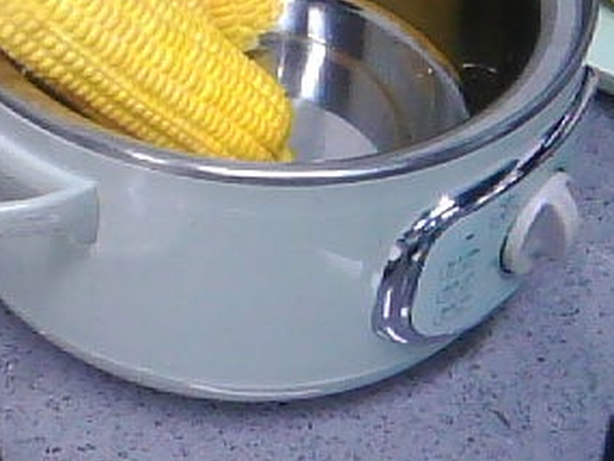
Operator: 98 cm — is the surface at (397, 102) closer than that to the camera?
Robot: Yes.
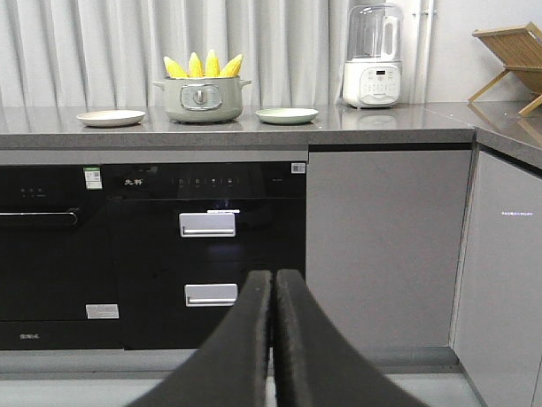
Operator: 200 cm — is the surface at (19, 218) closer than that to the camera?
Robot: Yes.
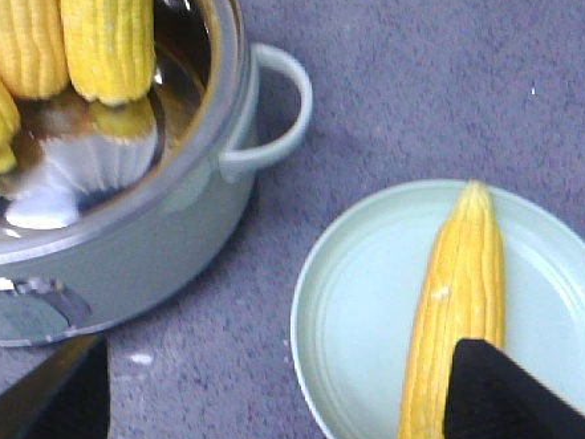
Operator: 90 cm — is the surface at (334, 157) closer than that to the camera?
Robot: Yes.
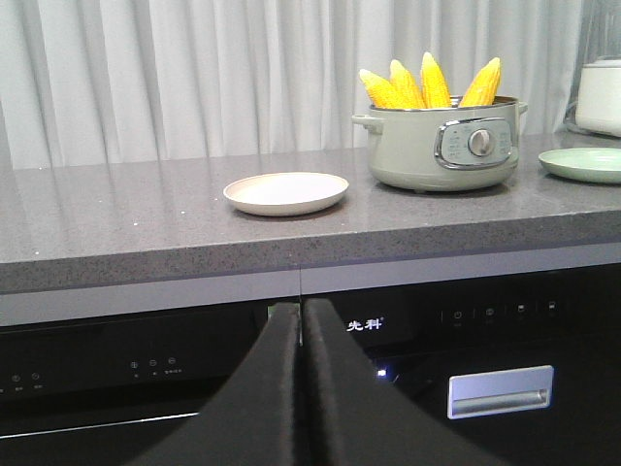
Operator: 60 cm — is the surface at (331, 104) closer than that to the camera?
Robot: No.
